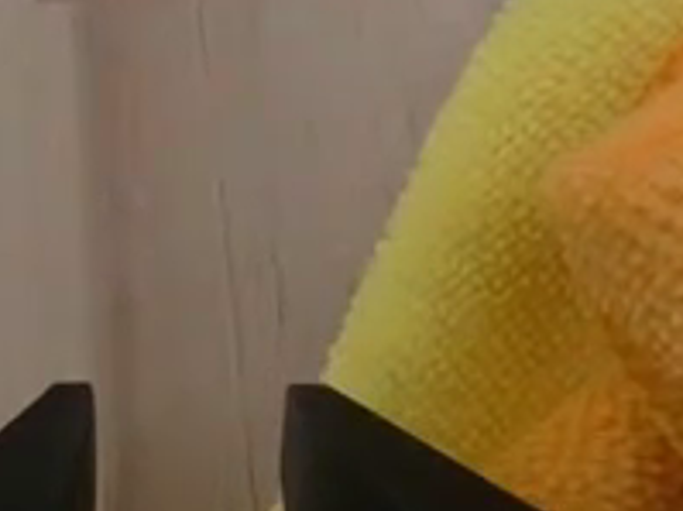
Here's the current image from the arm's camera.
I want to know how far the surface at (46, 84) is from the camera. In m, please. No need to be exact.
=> That's 0.14 m.
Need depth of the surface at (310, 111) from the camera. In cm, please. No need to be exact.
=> 14 cm or so.
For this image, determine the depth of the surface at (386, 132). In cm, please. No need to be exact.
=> It's 14 cm away.
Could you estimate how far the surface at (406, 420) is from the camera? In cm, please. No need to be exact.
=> Somewhere near 11 cm.
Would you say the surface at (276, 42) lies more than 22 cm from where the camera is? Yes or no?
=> no
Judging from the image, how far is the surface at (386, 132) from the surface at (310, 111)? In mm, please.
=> Roughly 9 mm in a straight line.
